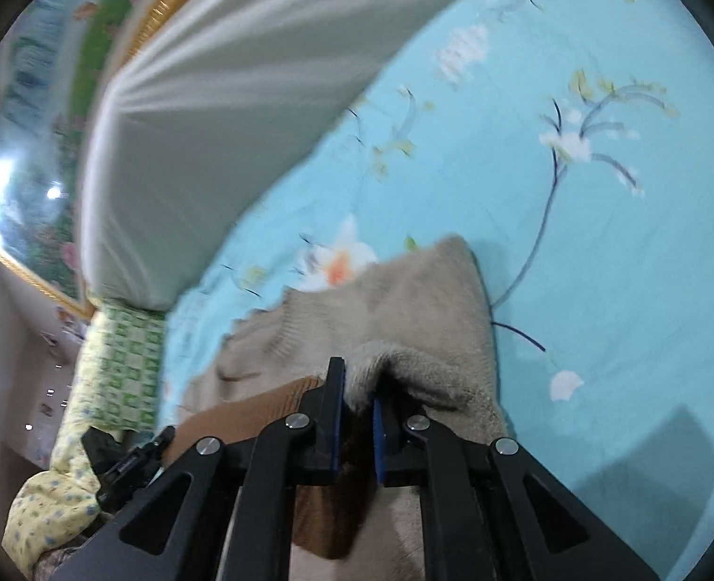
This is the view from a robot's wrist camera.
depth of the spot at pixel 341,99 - 30.8 cm
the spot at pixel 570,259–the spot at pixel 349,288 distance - 13.5 cm
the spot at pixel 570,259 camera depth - 9.0 cm
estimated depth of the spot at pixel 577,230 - 9.0 cm
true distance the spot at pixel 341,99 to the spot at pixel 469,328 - 33.1 cm
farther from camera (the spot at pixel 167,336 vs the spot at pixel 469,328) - The spot at pixel 167,336
